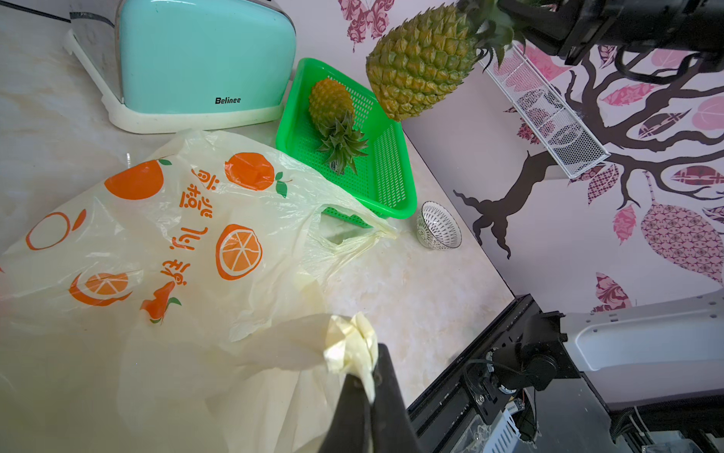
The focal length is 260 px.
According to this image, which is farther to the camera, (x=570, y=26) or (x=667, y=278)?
(x=667, y=278)

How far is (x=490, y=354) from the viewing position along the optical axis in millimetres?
485

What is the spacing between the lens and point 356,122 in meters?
0.69

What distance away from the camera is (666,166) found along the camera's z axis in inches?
19.77

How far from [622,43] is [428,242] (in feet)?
1.26

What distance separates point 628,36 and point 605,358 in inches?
14.10

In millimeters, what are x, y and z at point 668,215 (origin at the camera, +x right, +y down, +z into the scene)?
(625, -22, 510)

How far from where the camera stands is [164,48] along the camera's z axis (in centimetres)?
30.4

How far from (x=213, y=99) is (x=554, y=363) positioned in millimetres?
630

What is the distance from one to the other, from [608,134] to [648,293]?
33.5 cm

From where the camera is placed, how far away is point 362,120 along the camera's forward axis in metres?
0.69

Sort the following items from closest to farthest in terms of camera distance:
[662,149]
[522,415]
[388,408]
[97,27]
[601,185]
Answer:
[388,408], [97,27], [522,415], [662,149], [601,185]

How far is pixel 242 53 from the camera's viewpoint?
373mm

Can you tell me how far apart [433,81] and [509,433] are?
0.52 m

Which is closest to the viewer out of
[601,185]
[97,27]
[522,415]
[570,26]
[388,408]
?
[388,408]

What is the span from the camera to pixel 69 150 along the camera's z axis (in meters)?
0.31

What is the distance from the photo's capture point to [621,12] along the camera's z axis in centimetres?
22.3

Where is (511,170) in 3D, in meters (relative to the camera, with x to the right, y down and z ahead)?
(0.423, -0.150, 0.713)

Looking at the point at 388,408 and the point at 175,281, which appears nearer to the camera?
the point at 388,408

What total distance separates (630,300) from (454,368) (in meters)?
0.46

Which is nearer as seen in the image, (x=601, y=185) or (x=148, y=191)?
(x=148, y=191)

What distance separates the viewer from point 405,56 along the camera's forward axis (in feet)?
0.97

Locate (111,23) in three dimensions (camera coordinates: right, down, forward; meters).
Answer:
(-0.276, -0.210, 0.280)
